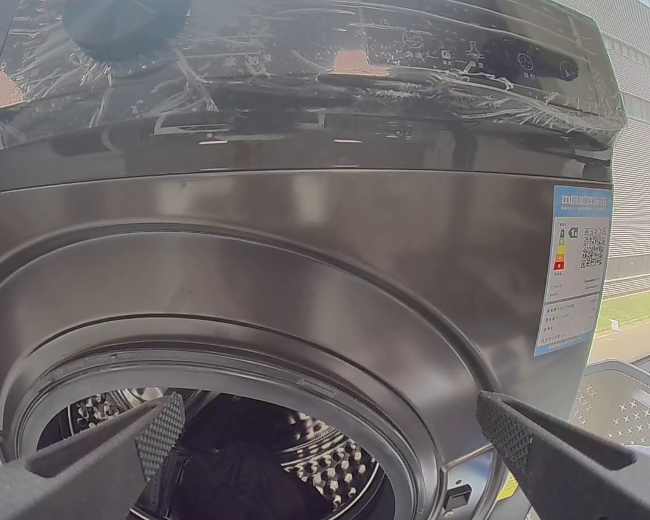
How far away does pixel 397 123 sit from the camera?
0.401 feet

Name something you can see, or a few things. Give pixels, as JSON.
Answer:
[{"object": "dark garment", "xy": [227, 486]}]

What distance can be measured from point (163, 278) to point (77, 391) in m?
0.085

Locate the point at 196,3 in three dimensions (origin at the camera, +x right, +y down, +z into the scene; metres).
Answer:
(-0.056, -0.109, 0.104)

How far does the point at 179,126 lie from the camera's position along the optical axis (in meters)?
0.110

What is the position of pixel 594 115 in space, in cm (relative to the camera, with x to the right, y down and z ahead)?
(16.0, -8.3, 13.9)

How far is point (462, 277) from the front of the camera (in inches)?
5.76

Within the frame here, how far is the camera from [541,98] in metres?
0.131

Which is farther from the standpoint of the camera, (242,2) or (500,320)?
(500,320)

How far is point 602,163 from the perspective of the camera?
14.6 centimetres

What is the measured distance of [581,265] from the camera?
0.160 m

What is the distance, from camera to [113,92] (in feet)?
0.336

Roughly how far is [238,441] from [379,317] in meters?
0.401

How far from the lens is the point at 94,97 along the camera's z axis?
0.101 m

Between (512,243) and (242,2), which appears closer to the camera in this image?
(242,2)

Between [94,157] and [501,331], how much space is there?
0.214 metres

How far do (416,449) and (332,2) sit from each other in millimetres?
237
